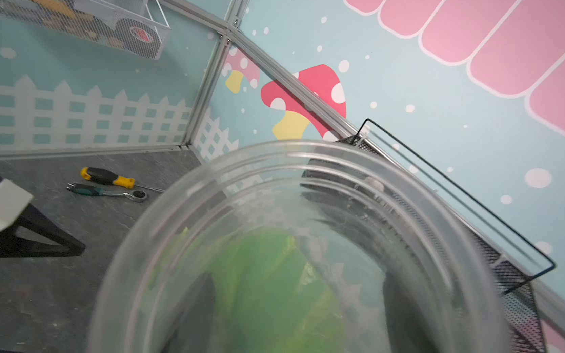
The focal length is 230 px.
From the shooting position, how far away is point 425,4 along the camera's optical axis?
43.1 centimetres

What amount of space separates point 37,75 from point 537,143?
101.2cm

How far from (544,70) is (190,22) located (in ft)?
2.629

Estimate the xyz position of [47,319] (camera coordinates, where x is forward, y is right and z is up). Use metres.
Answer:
(0.391, -0.371, -0.210)

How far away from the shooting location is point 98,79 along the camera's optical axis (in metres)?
0.602

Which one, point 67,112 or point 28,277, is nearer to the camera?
point 28,277

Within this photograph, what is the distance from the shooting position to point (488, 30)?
382mm

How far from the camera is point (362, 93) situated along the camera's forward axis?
527 mm

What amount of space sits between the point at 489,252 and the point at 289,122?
1.679 ft

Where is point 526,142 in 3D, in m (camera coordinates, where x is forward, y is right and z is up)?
(0.374, 0.426, 0.055)

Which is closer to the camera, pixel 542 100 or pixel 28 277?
pixel 542 100

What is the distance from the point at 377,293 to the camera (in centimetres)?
8.2

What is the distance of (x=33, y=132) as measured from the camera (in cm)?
59.4

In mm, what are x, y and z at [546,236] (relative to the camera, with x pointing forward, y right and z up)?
(375, 454, -96)

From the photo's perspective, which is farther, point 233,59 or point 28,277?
point 233,59

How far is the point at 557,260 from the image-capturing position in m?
0.371

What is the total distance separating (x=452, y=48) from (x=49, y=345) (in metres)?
0.830

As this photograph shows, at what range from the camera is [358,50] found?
51.9 cm

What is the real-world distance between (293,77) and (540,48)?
0.481 metres

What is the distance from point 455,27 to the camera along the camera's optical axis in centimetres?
40.9

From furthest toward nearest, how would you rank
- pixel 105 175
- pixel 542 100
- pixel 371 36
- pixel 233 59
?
pixel 233 59
pixel 105 175
pixel 371 36
pixel 542 100

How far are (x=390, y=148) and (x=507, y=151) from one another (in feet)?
0.648

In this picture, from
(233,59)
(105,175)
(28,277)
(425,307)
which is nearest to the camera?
(425,307)
